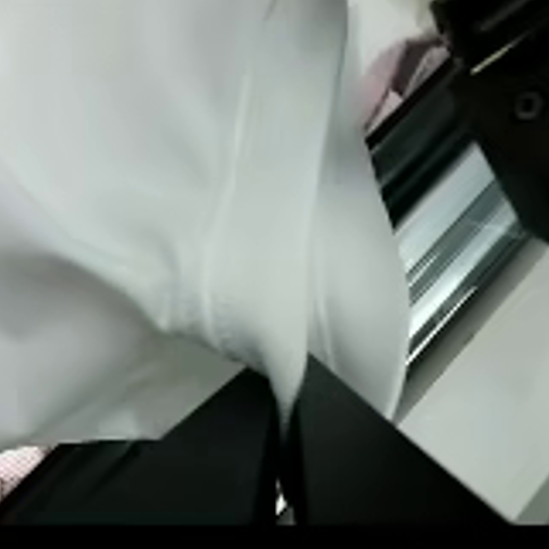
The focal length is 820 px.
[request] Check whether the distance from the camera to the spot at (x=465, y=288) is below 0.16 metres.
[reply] no
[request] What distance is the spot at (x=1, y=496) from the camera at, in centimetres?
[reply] The distance between the lens and the spot at (x=1, y=496) is 21.6 centimetres.
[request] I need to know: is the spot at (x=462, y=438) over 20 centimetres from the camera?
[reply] yes
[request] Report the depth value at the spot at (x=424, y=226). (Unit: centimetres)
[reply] The estimated depth of the spot at (x=424, y=226) from the camera is 26.4 centimetres.
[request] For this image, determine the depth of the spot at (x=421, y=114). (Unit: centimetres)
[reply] In camera coordinates, the spot at (x=421, y=114) has a depth of 26.1 centimetres.
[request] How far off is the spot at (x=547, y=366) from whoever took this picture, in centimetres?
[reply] The range from the camera to the spot at (x=547, y=366) is 28.6 centimetres.
